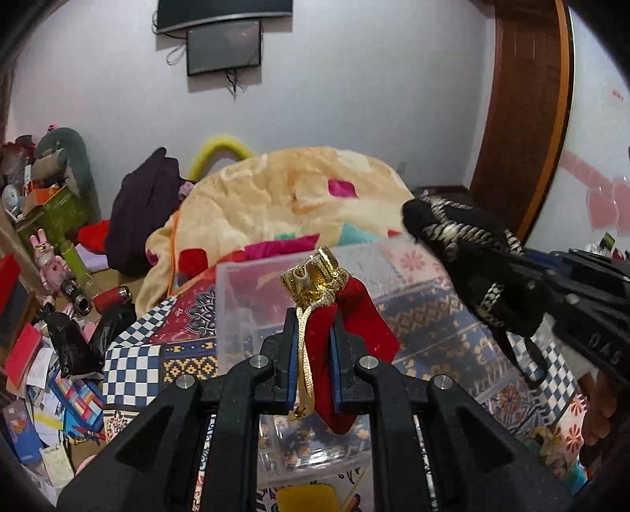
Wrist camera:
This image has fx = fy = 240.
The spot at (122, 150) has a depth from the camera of 1.00 m.
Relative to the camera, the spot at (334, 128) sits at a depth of 1.39 m.
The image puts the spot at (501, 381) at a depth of 0.17 m.
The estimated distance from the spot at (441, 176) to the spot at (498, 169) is 0.56 m.
